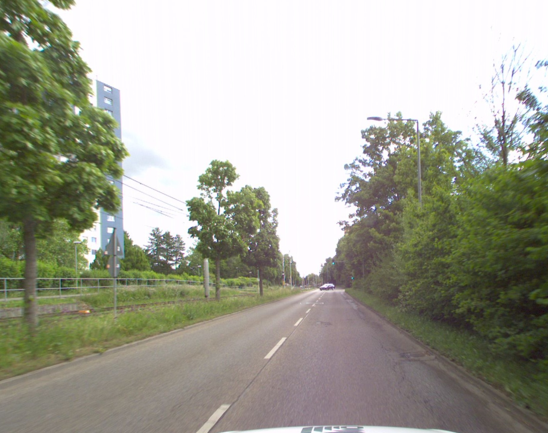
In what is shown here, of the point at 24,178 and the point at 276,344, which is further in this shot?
the point at 276,344

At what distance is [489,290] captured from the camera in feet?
20.0

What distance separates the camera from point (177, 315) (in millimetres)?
14083

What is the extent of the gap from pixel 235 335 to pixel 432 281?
5974mm

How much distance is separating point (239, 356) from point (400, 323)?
597 cm

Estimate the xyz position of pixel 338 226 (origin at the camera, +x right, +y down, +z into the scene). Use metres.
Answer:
(5.26, 0.89, 30.26)

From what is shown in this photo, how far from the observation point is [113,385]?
591cm

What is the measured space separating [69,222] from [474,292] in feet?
28.7

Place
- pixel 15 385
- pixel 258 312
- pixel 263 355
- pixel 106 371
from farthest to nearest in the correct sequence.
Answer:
pixel 258 312
pixel 263 355
pixel 106 371
pixel 15 385

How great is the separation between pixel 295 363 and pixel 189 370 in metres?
1.95

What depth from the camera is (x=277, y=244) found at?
113 feet

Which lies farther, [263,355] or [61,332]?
[61,332]

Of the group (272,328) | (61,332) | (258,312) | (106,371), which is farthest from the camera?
(258,312)

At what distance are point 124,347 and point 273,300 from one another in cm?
2539

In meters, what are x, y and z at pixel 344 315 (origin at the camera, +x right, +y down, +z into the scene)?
(3.35, 4.60, 17.23)

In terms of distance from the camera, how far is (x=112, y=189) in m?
9.74

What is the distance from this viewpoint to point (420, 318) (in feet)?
35.6

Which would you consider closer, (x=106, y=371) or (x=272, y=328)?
(x=106, y=371)

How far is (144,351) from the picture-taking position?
9128 millimetres

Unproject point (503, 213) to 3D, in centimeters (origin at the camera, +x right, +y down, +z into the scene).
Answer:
(311, -6, 488)

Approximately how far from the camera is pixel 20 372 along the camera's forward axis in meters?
6.53

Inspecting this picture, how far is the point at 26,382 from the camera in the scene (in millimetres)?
6372

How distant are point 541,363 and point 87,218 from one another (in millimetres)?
9298
